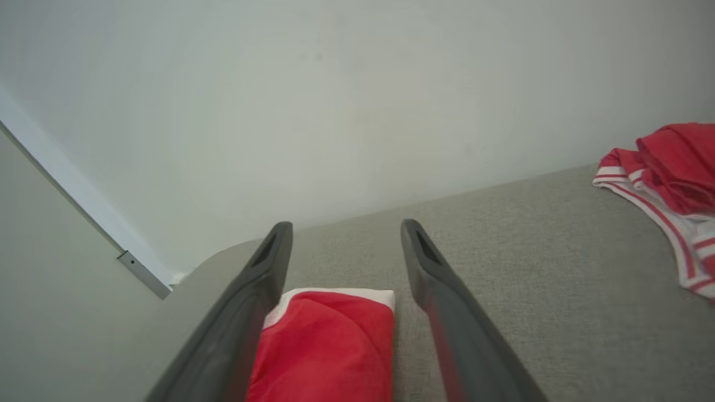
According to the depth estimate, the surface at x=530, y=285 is nineteen centimetres from the camera.
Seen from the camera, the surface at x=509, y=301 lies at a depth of nineteen centimetres.
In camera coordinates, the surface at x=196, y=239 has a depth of seventy-eight centimetres.
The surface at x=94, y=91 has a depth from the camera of sixty-one centimetres.
